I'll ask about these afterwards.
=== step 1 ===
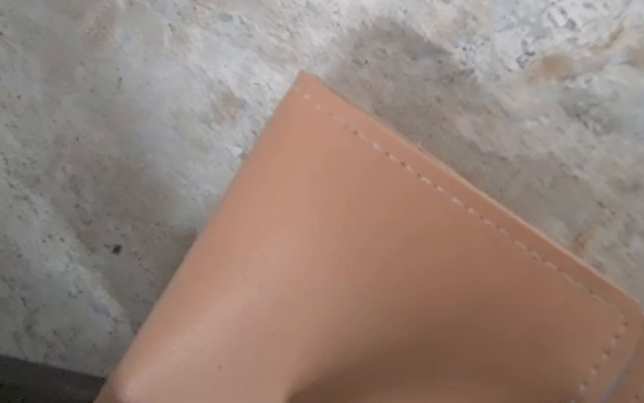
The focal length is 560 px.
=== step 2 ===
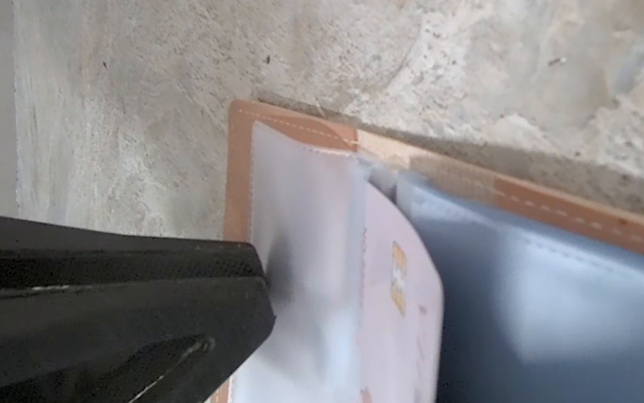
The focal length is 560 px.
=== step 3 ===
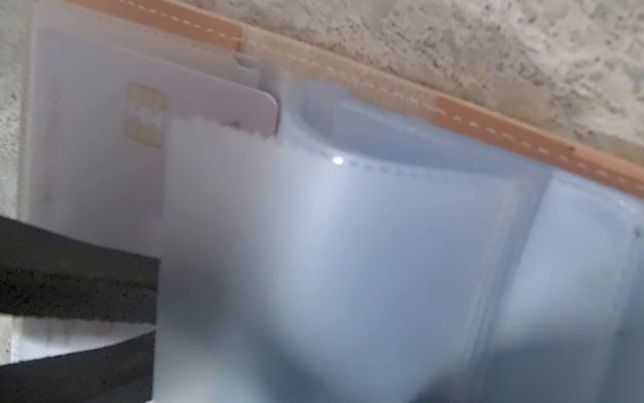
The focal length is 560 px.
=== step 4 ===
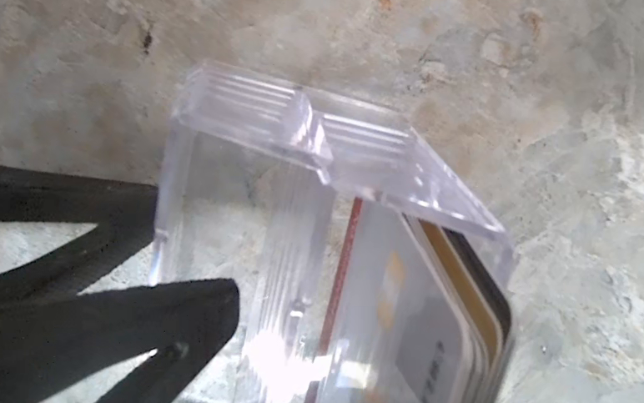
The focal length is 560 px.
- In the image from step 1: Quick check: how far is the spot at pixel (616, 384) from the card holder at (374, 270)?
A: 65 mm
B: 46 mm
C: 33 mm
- B
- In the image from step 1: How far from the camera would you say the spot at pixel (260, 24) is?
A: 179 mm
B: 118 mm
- B
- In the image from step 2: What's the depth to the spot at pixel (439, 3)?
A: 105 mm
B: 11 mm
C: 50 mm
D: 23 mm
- A
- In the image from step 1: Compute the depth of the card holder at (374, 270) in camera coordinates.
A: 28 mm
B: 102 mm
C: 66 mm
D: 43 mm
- B
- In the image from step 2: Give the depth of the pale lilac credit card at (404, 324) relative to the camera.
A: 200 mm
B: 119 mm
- B
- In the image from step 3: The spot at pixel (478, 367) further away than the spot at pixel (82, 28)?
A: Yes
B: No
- B
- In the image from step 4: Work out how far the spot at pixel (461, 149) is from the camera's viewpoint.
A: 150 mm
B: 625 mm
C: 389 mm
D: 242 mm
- A
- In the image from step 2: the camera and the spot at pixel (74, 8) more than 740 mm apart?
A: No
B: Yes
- A
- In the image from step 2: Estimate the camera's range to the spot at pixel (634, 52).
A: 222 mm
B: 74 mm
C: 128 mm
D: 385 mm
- B
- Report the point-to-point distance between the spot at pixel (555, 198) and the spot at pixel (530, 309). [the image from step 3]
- 18 mm
